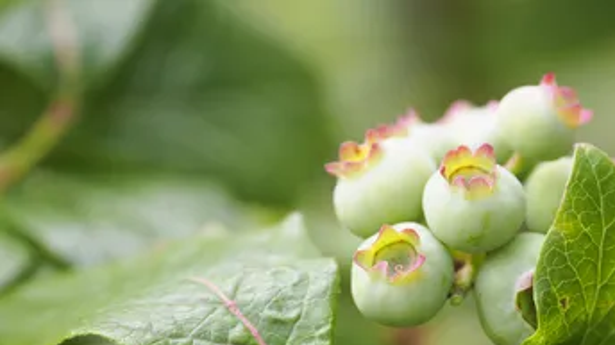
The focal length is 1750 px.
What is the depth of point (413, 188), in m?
0.157
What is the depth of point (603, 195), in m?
0.151
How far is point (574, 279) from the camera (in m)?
0.152
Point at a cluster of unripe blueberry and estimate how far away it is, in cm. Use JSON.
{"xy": [458, 206], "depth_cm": 15.0}
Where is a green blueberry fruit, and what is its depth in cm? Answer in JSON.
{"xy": [506, 290], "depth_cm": 15.4}
